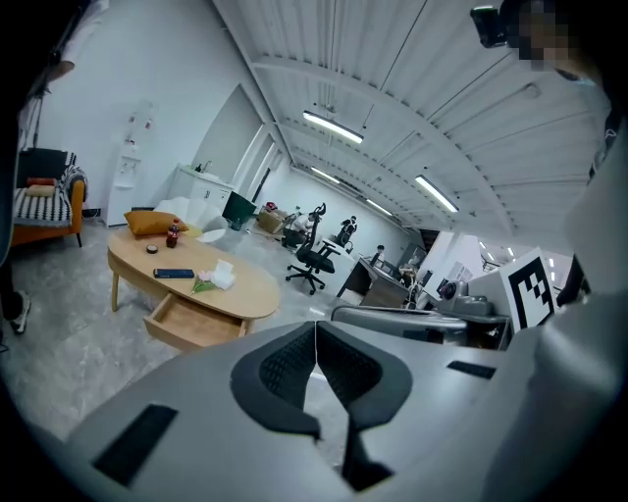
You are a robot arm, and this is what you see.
how far away is the point at (339, 300) from the camera in this shot
(Unit: meters)
=> ~2.23 m
Straight-line distance, the point at (257, 196) to the point at (339, 300) (meters)?
=> ~4.43 m
Out of the point at (241, 287) and the ceiling light strips at (332, 126), which one is the farther away?
=> the ceiling light strips at (332, 126)
I'd like the distance from the camera to the point at (444, 230). (Unit: meters)
=> ~3.55 m
The point at (295, 320) closer than 0.8 m to the lens? True or false?
=> false
